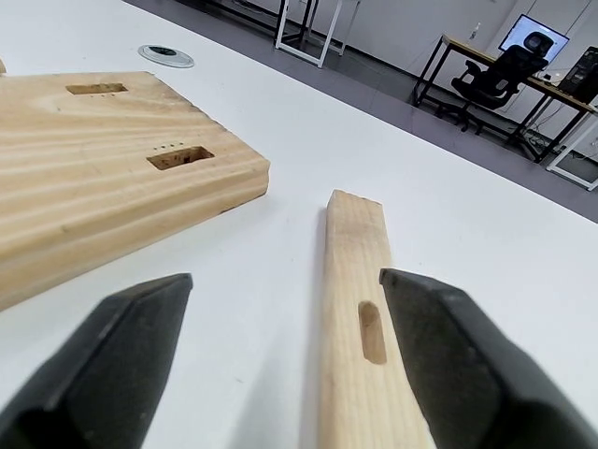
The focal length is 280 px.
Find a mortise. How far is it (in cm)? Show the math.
Location: (372, 337)
Endpoints: (367, 301), (375, 363)
Size in the image = √((375 − 367)² + (363 − 301)²) = 63 px
Real size ≈ 3.3 cm
Depth = focal length × real size ÷ size in the image = 280 × 3.3 ÷ 63 = 14.7 cm
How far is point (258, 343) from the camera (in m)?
0.142
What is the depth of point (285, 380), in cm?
13.4
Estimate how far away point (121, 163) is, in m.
0.159
